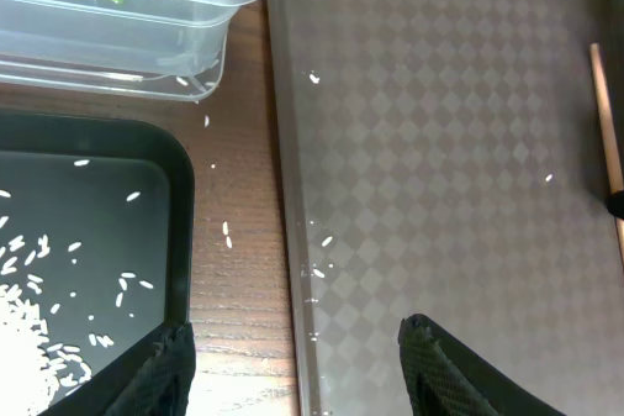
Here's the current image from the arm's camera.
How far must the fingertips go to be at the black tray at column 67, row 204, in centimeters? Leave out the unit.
14.9
